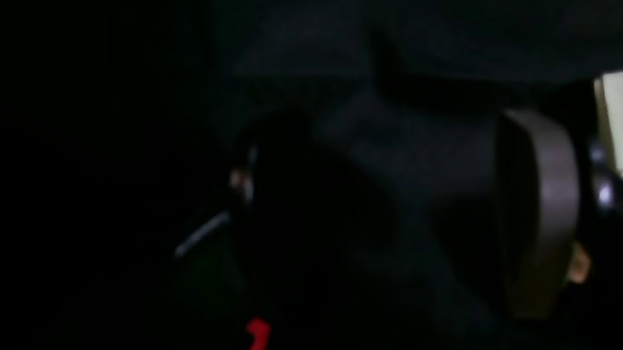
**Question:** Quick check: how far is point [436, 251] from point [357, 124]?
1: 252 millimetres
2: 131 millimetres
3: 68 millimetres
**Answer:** 3

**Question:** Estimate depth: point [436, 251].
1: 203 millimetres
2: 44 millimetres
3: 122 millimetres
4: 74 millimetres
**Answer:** 1

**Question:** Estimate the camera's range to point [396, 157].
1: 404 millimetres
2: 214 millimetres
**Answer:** 2

